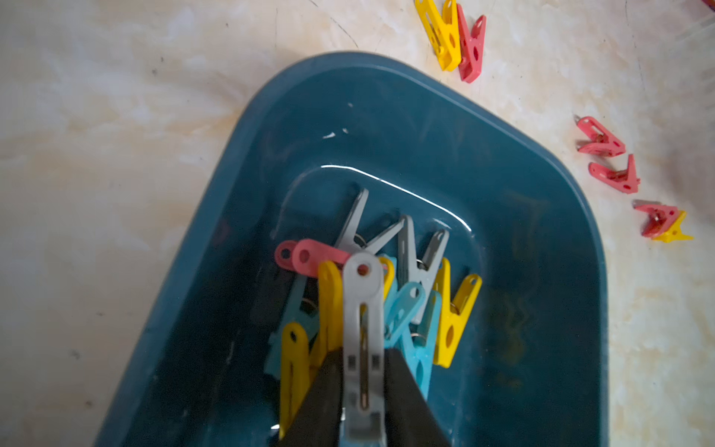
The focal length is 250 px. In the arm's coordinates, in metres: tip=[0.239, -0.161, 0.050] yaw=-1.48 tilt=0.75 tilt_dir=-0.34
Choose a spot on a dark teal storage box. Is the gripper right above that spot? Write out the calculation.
Dark teal storage box: pixel (542, 270)
Spot straight below the gripper: (361, 362)
Offset right in the picture ≈ 0.105 m
Offset up in the picture ≈ 0.032 m
Picture right, in the arm's axes = (cos(yaw), sin(yaw)) = (cos(-1.48), sin(-1.48)) = (0.091, -0.996)
Picture up, in the arm's axes = (-sin(yaw), cos(yaw)) = (0.996, 0.091)
Move = offset right × picture right + offset up × picture up = 0.105 × (0.091, -0.996) + 0.032 × (0.996, 0.091) = (0.041, -0.102) m
Goal = tip + move = (0.239, -0.161) + (0.041, -0.102) = (0.280, -0.263) m
Length of the move = √(0.041² + (-0.102)²) = 0.110 m
Lined up (within 0.02 m)? 0.110 ≥ 0.02, so no
